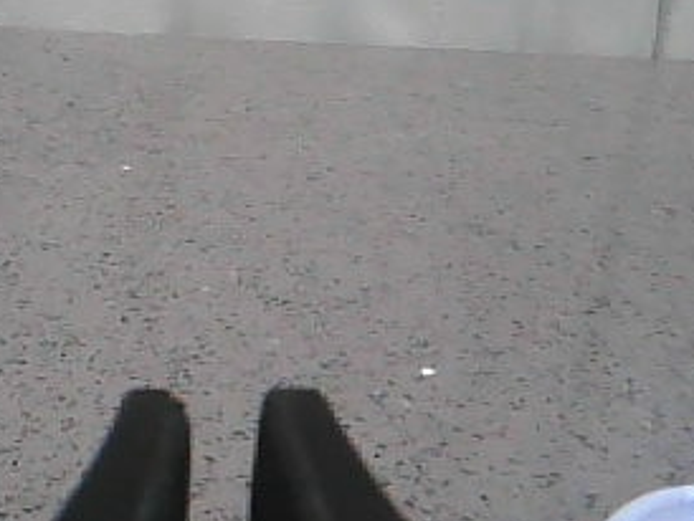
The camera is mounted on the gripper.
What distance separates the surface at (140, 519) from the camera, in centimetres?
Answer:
8.9
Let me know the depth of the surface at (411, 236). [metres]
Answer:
0.422
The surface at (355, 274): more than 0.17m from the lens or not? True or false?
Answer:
True
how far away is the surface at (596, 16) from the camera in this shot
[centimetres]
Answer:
66.3
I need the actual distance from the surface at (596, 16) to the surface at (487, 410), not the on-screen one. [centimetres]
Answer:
38.5
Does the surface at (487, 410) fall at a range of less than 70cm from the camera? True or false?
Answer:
True
